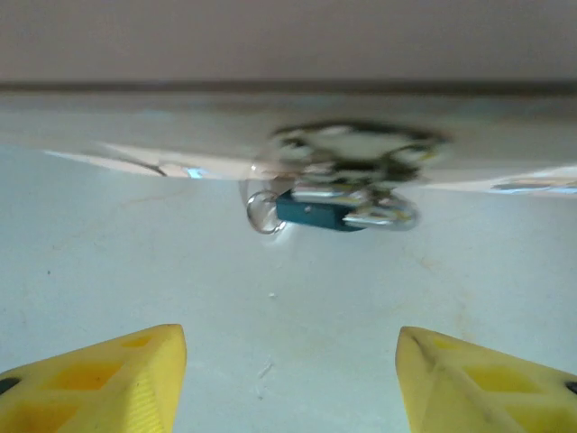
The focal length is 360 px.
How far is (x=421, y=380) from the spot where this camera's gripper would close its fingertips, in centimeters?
3.3

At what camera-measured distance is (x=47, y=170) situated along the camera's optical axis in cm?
15.8

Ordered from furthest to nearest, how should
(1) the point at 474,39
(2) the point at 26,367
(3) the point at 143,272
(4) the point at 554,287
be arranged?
(3) the point at 143,272, (4) the point at 554,287, (2) the point at 26,367, (1) the point at 474,39

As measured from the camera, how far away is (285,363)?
12.5 cm

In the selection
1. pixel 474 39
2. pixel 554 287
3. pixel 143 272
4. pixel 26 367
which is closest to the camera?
pixel 474 39

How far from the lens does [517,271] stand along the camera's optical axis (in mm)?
107

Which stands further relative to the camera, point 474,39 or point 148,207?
point 148,207

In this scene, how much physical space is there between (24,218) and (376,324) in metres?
0.159

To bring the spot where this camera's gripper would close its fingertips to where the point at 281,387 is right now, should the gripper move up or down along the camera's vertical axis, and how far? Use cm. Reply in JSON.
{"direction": "down", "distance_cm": 2.7}

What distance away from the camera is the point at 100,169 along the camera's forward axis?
15.0 cm

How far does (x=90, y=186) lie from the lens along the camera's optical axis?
151mm

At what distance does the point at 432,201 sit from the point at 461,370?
5.9 centimetres

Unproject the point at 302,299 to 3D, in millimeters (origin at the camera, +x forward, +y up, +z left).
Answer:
(125, -29, -6)

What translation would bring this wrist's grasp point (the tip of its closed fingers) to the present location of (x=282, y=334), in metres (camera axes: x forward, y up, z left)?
(0.032, -0.008, 0.003)

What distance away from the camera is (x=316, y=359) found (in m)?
0.122

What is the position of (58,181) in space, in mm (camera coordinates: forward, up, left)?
(156, 15, 101)

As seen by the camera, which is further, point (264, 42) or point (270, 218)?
point (270, 218)

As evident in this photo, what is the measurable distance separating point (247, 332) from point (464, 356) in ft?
0.254

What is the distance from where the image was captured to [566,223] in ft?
0.342

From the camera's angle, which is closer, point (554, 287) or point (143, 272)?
point (554, 287)

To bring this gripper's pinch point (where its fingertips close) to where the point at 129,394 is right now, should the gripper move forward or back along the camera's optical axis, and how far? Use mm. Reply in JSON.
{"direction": "back", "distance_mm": 30}

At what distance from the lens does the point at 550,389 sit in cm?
6.2

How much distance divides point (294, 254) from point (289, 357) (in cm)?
3.6

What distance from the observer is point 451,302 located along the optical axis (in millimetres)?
112

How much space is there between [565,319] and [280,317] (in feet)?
0.287

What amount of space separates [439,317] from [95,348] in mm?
97

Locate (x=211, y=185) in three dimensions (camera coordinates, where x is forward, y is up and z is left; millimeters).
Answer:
(136, 12, 29)
